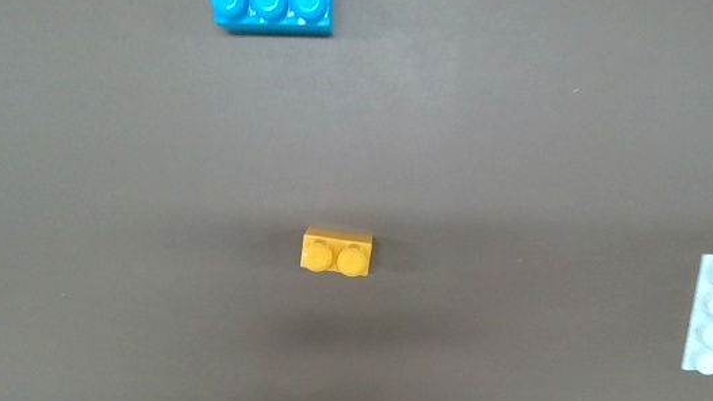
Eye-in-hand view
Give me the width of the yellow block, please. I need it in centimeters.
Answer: 3.9 centimeters
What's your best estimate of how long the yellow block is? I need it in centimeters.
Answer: 6.1 centimeters
